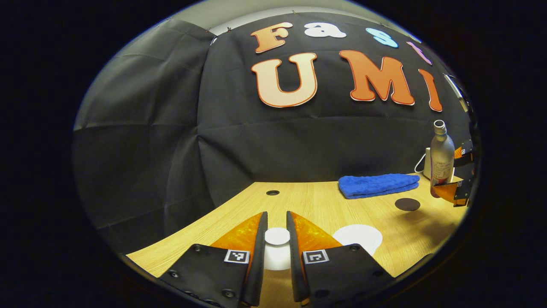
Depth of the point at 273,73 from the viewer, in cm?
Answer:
54.2 cm
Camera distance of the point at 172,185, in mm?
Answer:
472 mm
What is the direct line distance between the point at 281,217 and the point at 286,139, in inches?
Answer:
15.0 in
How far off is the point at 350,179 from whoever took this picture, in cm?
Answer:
52.6 cm
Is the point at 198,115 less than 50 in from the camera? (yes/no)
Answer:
yes
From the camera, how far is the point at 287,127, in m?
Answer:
0.593 m
